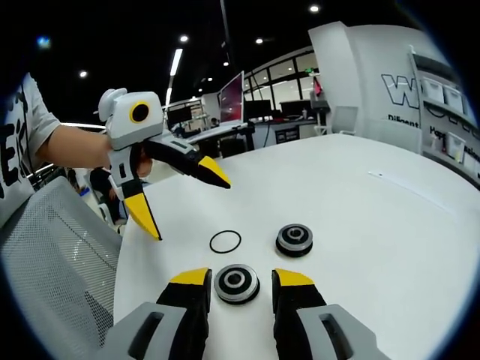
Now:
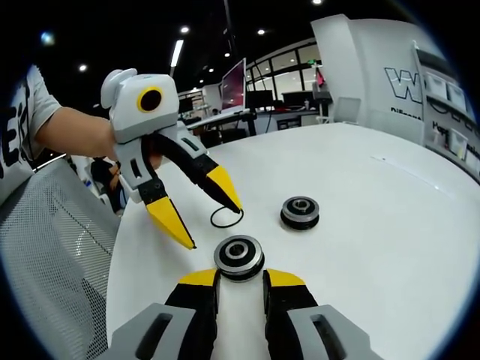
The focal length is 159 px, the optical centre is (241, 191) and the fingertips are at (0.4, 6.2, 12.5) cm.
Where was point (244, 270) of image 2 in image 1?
[241, 298]
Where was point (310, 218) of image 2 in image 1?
[304, 247]
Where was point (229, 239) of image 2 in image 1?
[228, 268]
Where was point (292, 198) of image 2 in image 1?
[287, 226]
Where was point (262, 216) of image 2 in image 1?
[259, 242]
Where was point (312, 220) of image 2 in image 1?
[306, 248]
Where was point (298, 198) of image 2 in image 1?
[292, 226]
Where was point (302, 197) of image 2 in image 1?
[297, 225]
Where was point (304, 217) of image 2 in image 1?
[299, 246]
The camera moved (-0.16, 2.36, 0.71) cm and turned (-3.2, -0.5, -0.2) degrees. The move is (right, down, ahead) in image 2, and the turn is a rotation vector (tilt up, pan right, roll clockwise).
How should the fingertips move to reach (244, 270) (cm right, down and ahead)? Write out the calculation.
Match in image 1: (241, 298)
Lens distortion: too large to triangulate
Estimated depth ≈ 11.2 cm
Right of the camera ≈ 0.2 cm
Down from the camera ≈ 6.1 cm
Offset = (right, down, depth) - fingertips = (0.2, 6.1, 11.2) - (0.4, 6.2, 12.5) = (-0.2, -0.1, -1.3) cm
If I closed now, would that point be between the fingertips? yes
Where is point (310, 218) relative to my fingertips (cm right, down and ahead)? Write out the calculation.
Match in image 1: (304, 247)
Lens distortion: too large to triangulate
Estimated depth ≈ 15.0 cm
Right of the camera ≈ 7.1 cm
Down from the camera ≈ 2.8 cm
Offset = (right, down, depth) - fingertips = (7.1, 2.8, 15.0) - (0.4, 6.2, 12.5) = (6.7, -3.4, 2.5) cm
If I closed now, would that point be between the fingertips? no
